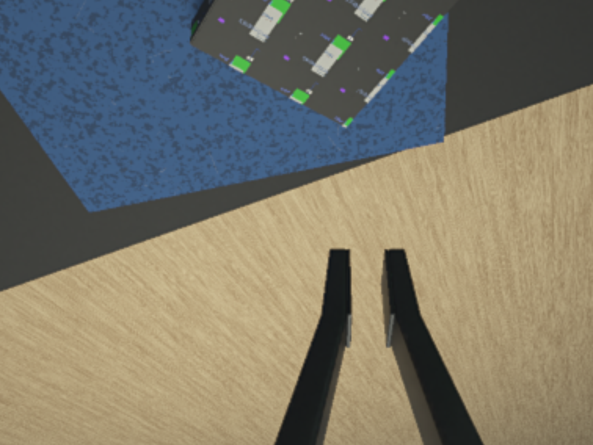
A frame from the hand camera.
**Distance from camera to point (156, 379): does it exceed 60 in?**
Yes

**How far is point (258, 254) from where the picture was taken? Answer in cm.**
164.6

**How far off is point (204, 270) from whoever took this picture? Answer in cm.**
167.8

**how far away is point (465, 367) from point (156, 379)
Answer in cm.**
139.0

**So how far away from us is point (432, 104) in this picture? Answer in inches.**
17.2

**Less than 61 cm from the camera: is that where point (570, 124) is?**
No

